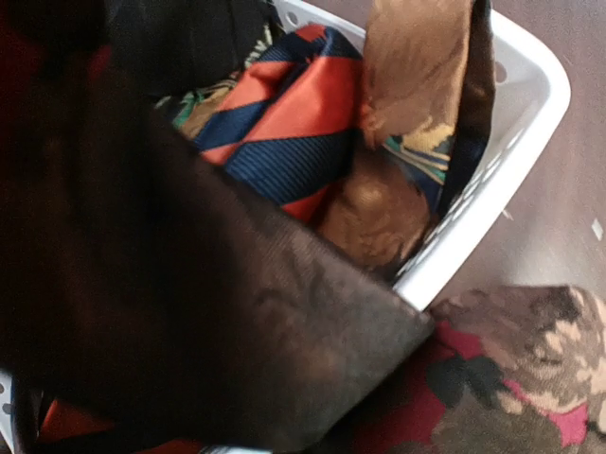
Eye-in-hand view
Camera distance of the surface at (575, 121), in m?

0.147 meters

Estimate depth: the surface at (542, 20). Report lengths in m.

0.171 meters

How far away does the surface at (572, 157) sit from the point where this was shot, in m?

0.141 meters

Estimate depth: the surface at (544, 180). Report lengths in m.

0.142 meters

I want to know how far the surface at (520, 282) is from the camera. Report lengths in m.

0.134 meters

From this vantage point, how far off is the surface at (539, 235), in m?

0.137 meters

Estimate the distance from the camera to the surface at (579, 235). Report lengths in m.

0.134 meters

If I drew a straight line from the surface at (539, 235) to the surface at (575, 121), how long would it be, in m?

0.089 meters

